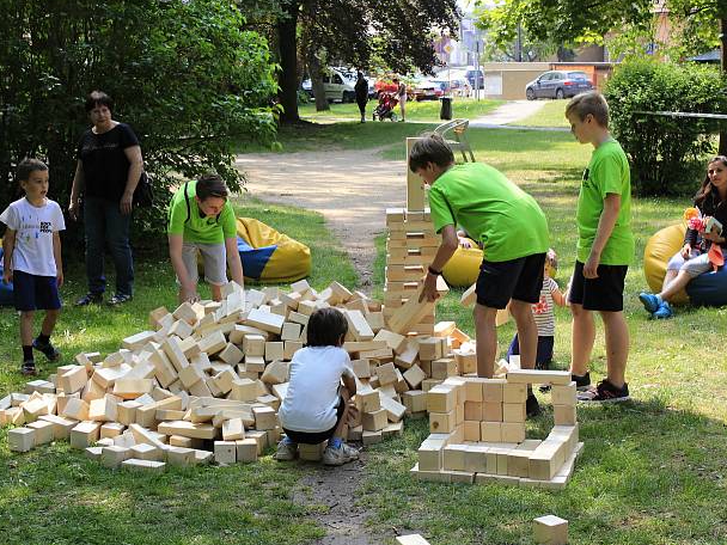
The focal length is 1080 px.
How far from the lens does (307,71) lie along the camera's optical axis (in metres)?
49.4

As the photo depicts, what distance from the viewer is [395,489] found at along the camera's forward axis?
5599 millimetres

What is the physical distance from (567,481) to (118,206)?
6220 mm

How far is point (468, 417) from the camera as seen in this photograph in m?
6.13

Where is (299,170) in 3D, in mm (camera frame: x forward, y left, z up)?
(24356, 1442, 2304)

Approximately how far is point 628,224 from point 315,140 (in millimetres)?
25541

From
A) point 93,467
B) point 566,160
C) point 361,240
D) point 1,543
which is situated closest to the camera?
point 1,543

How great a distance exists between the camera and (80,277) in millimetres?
11650

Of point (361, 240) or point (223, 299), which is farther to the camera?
point (361, 240)

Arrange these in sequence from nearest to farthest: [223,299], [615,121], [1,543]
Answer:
[1,543]
[223,299]
[615,121]

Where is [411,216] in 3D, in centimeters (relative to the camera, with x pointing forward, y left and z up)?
(739, -33, 38)

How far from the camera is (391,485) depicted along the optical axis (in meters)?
5.65

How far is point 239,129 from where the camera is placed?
41.6 ft

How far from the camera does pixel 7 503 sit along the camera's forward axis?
5.43 metres

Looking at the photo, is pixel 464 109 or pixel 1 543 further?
pixel 464 109

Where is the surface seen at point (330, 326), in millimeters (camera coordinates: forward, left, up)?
(6166, 188, -310)

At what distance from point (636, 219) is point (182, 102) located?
268 inches

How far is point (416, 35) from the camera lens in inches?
1428

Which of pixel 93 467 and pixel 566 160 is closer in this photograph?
pixel 93 467

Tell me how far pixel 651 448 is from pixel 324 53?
39069 millimetres

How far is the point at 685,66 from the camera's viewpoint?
18.5 m

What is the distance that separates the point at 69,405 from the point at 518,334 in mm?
2801

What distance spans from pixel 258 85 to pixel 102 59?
1952mm
